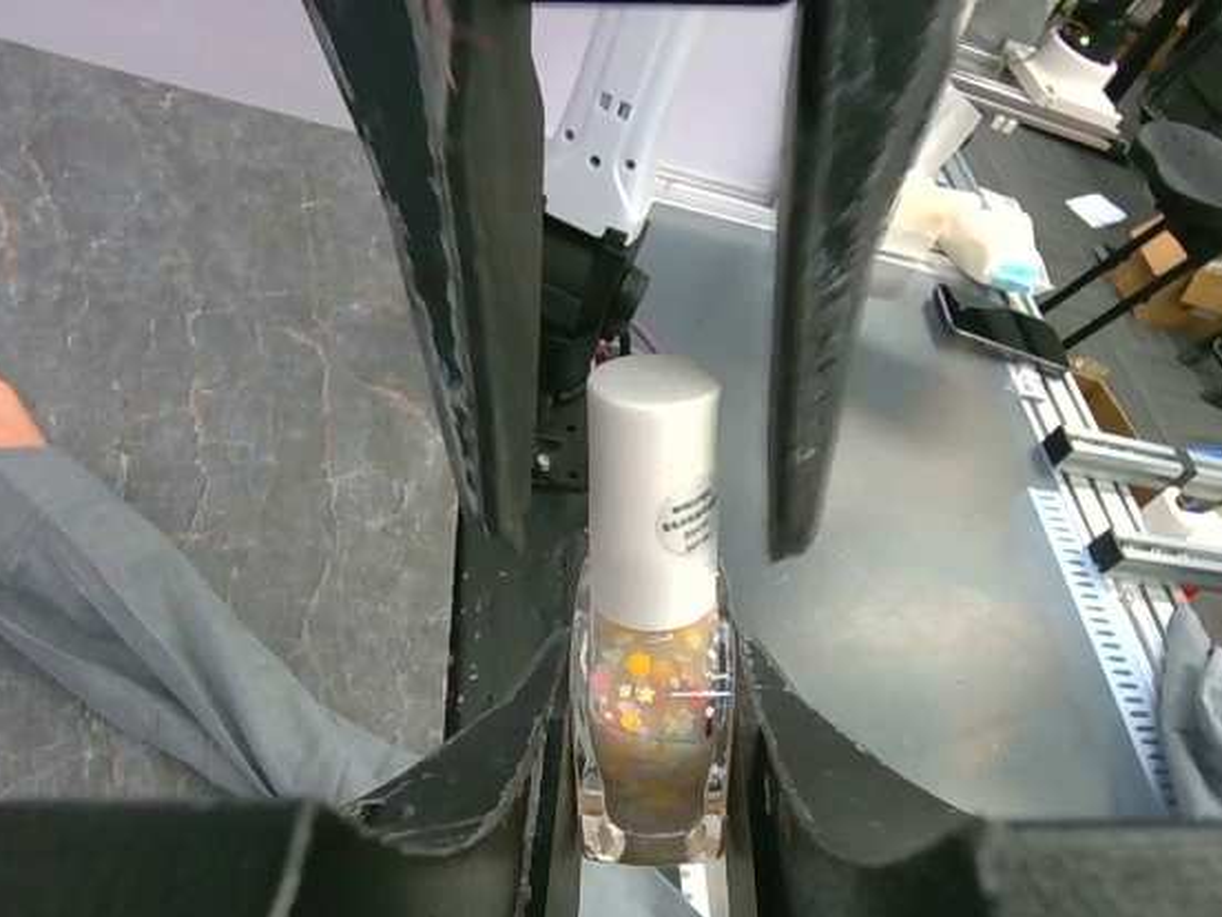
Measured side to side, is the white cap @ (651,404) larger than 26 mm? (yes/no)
no
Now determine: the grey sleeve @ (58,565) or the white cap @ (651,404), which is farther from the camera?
Of the grey sleeve @ (58,565) and the white cap @ (651,404), the more remote from the camera is the grey sleeve.
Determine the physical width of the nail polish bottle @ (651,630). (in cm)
In reality, the nail polish bottle @ (651,630) is 2.0 cm wide.
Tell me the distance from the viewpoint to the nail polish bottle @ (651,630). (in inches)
The distance from the camera to the nail polish bottle @ (651,630) is 4.2 in.
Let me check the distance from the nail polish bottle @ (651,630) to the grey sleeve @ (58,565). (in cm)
The nail polish bottle @ (651,630) and the grey sleeve @ (58,565) are 38.2 cm apart.
